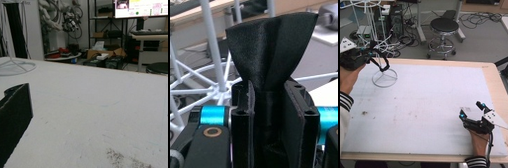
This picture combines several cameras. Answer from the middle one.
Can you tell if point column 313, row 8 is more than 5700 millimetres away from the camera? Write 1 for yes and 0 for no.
0

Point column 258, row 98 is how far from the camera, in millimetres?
The depth is 95 millimetres.

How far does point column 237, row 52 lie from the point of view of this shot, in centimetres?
9.3 centimetres from the camera.

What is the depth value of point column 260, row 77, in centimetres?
Looks like 9.3 centimetres.

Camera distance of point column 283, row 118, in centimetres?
About 9.5 centimetres from the camera.

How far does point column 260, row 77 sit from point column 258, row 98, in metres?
Approximately 0.009 metres.

